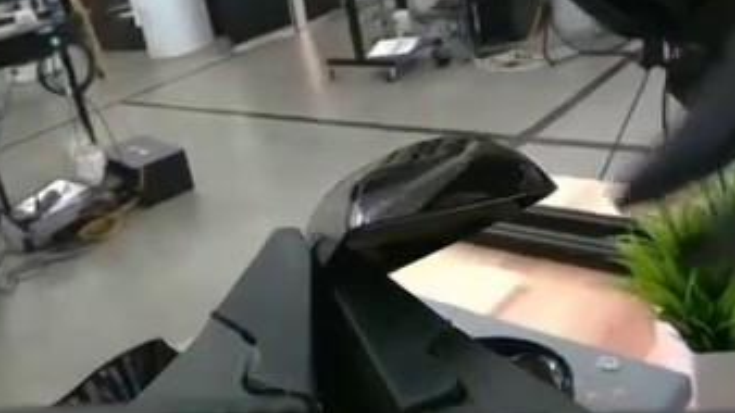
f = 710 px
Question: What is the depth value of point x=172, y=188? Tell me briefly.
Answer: Its depth is about 3.35 m.

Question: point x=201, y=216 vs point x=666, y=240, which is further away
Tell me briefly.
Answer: Point x=201, y=216 is further.

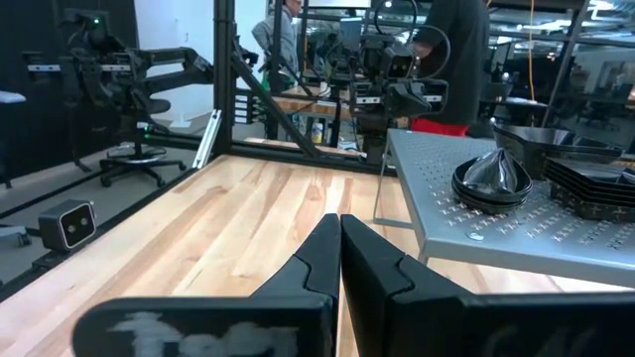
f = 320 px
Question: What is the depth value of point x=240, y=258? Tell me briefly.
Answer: Its depth is about 0.40 m.

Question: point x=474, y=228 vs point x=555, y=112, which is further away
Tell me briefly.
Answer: Point x=555, y=112 is further.

